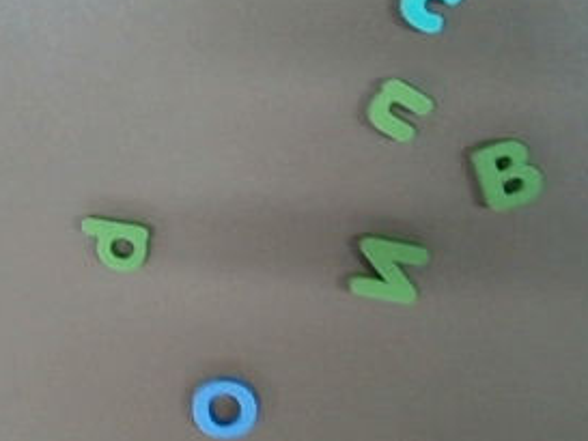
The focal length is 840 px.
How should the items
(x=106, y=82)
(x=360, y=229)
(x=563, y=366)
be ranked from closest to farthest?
(x=106, y=82) → (x=360, y=229) → (x=563, y=366)

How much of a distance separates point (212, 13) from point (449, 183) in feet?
0.45

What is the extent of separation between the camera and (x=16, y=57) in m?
0.38

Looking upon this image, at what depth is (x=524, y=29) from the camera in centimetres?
39.4

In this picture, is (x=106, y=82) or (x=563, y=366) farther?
(x=563, y=366)

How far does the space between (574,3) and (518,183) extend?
0.08m

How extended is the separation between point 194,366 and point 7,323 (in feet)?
0.32

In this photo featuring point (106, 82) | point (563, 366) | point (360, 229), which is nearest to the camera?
point (106, 82)

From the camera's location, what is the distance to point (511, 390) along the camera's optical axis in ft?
1.45

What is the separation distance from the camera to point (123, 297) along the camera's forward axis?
412 millimetres

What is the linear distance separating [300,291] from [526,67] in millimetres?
147

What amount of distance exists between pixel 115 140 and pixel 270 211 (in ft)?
0.27

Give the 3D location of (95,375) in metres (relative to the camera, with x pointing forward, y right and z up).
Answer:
(0.422, -0.103, -0.080)

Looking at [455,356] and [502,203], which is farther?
[455,356]

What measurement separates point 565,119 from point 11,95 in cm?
25.7

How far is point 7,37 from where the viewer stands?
0.37 m

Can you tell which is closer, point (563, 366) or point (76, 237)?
point (76, 237)

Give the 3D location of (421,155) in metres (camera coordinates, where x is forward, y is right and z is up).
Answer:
(0.406, 0.058, 0.030)

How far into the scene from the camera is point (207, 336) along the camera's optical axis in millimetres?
421

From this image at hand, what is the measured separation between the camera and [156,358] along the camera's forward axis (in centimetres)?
42.2

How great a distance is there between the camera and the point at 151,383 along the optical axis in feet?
1.40

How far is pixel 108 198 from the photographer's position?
398mm

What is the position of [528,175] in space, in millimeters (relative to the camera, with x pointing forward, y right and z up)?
(404, 105, 21)
